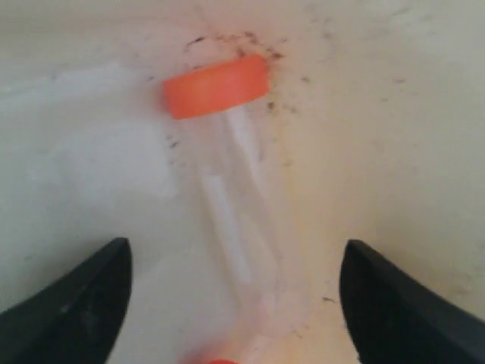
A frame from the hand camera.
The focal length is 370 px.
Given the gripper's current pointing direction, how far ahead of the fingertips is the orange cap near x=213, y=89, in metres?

approx. 0.011m

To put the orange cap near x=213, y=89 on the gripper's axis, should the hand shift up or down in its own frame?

up

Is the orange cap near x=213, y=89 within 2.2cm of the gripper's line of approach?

no

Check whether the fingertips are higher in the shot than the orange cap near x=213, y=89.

no

